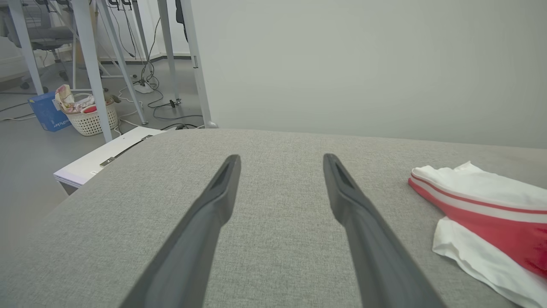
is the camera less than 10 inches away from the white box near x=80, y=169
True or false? False.
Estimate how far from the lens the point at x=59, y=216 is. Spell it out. Ten inches.
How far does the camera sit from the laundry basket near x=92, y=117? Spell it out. Forty-four inches.
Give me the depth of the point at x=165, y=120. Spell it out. Fifty-one inches.
